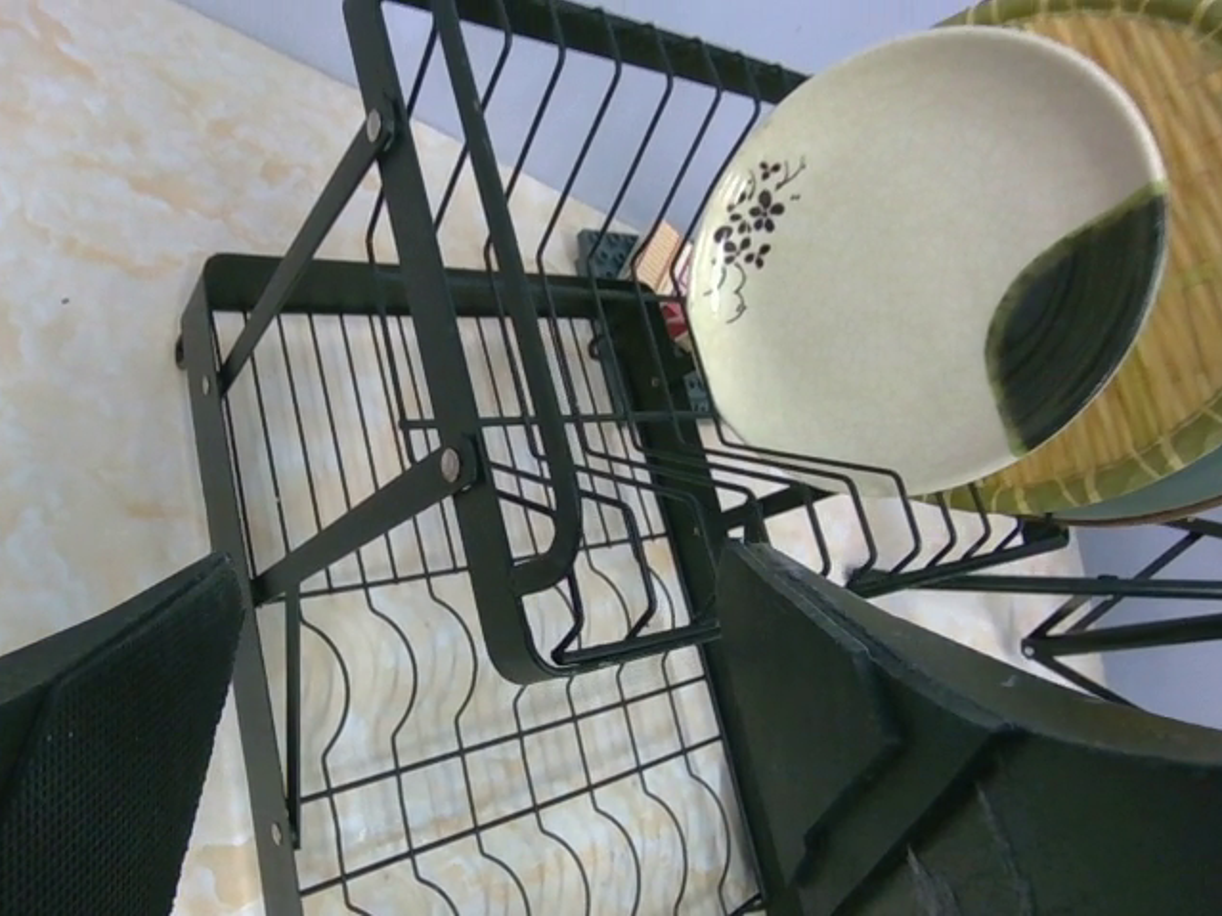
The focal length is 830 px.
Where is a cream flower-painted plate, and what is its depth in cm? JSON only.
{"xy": [930, 266], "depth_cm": 27.4}
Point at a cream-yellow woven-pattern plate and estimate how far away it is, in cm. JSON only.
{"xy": [1194, 50], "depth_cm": 24.6}
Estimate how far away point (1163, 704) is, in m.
0.78
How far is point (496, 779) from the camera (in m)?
0.41
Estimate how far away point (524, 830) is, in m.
0.41
